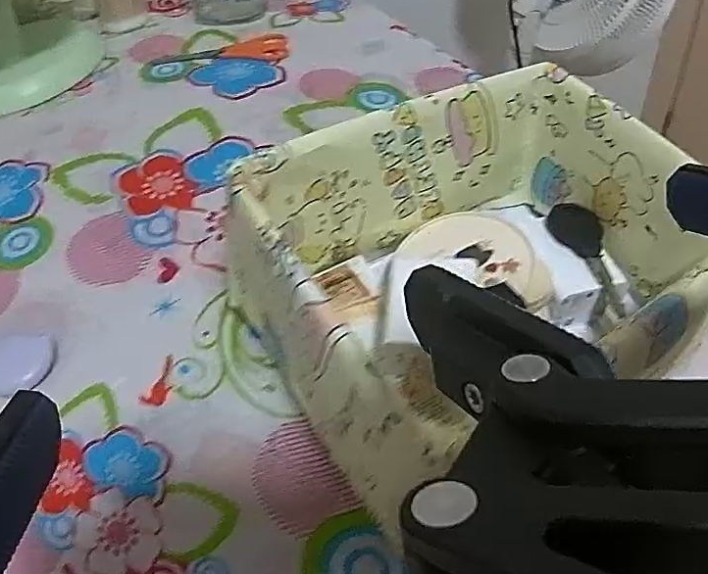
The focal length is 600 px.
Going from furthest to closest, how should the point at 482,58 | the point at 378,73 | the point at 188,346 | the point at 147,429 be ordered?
the point at 482,58
the point at 378,73
the point at 188,346
the point at 147,429

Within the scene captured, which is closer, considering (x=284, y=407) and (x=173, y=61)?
(x=284, y=407)

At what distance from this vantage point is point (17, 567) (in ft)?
0.70

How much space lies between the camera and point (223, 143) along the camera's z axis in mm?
415

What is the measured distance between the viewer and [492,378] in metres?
0.09

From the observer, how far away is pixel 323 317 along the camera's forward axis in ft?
0.62

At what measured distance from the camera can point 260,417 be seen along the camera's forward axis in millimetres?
273

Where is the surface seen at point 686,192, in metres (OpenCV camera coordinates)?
(0.094, -0.024, 0.149)

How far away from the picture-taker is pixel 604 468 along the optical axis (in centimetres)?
7.0

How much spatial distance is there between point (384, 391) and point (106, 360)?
0.594ft

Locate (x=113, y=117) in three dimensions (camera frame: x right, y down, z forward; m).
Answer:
(-0.192, -0.136, 0.443)

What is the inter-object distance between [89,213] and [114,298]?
0.271 ft

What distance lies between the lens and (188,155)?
1.330ft

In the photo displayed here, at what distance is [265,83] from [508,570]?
0.46 metres

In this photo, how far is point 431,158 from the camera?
0.29 m

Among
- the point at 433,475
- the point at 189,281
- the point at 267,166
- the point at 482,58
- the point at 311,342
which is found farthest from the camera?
the point at 482,58

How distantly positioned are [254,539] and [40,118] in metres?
0.40

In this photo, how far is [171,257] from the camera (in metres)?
0.34

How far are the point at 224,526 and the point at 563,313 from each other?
0.18 meters

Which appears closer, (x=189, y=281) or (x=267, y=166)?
(x=267, y=166)

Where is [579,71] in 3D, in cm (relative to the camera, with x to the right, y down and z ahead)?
(32.0, -29.0, 76.0)

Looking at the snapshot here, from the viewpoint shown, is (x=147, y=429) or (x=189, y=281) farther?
(x=189, y=281)

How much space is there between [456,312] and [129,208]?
1.015 ft
